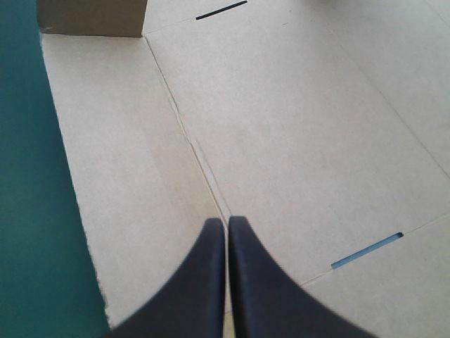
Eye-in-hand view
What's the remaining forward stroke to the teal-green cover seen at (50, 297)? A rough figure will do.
11 cm
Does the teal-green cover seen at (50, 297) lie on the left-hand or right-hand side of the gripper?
left
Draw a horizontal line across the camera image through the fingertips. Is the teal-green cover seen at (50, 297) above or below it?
below
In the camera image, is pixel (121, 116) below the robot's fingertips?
no
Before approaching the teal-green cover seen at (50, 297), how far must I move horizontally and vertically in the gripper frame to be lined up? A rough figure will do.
left by 13 cm / down by 12 cm
